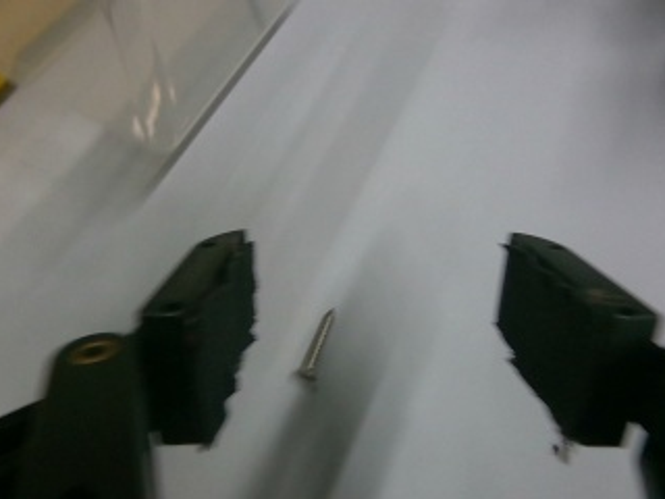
Give me the range from the camera to the small screw seen at x=316, y=344. Use centimeters. A rough figure will do.
15
Work out which of the spot at pixel x=200, y=121 and the spot at pixel x=314, y=323 is closer to the camera.
spot at pixel x=314, y=323
i need the depth for the spot at pixel x=177, y=192
Use centimeters. A rough figure will do.
16
When you look at this picture and think about how far things are from the camera, which would you say is nearer, the spot at pixel x=551, y=202 or the spot at pixel x=341, y=298?
spot at pixel x=341, y=298
Work out how far the spot at pixel x=485, y=238 is from the camera's viewpoint. Use centimeters. A rough figure will do.
17
What's the depth to the spot at pixel x=296, y=267, in centimeters? A rough figure will do.
16
